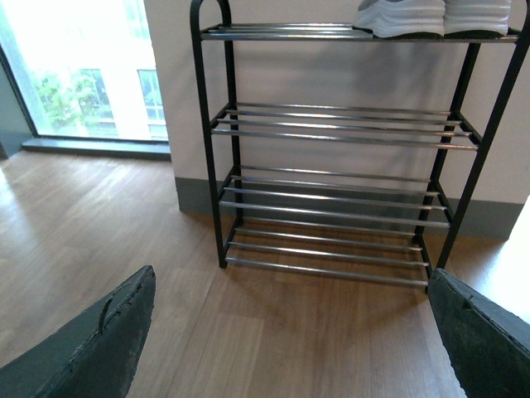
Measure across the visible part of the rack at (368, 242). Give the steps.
Physical size ≈ 50.3 cm
Edges: (204, 143), (491, 143)
Size in the image = 491 - 204 = 287 px
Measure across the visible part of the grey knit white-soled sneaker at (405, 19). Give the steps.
Physical size ≈ 13.1 cm
Edges: (355, 19), (443, 19)
Size in the image = 443 - 355 = 88 px
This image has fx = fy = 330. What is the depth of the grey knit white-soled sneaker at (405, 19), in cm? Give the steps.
Depth = focal length · physical size / size in the image = 330 · 13.1 / 88 = 49.1 cm
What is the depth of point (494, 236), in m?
0.890
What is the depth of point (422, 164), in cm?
82.7
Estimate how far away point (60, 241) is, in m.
0.962
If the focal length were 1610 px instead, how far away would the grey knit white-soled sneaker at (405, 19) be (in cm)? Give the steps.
Depth = focal length · physical size / size in the image = 1610 · 13.1 / 88 = 239.7 cm
